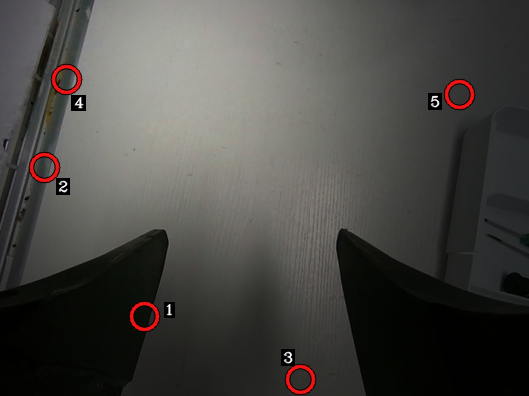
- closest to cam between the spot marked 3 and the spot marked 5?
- The spot marked 3
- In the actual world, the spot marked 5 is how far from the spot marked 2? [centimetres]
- About 41.6 cm
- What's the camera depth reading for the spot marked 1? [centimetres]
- About 12.4 cm
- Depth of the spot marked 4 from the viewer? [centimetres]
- About 32.4 cm
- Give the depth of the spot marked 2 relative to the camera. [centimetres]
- About 30.7 cm
